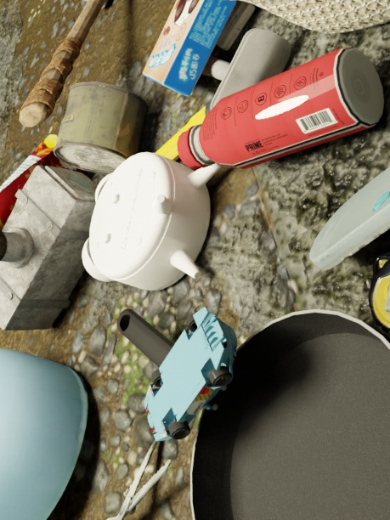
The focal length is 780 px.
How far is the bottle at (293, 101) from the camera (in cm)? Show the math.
Edges: (177, 148), (381, 80)
Physical size ≈ 17.1 cm
Apparent size = sqrt((381 - 177)^2 + (148 - 80)^2) = 215 px
Distance from the camera = focal length * physical size / apparent size = 780 * 17.1 / 215 = 62.0 cm
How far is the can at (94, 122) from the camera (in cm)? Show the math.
Edges: (110, 84), (91, 172)
Physical size ≈ 9.7 cm
Apparent size = sqrt((110 - 91)^2 + (172 - 84)^2) = 90 px
Distance from the camera = focal length * physical size / apparent size = 780 * 9.7 / 90 = 84.1 cm
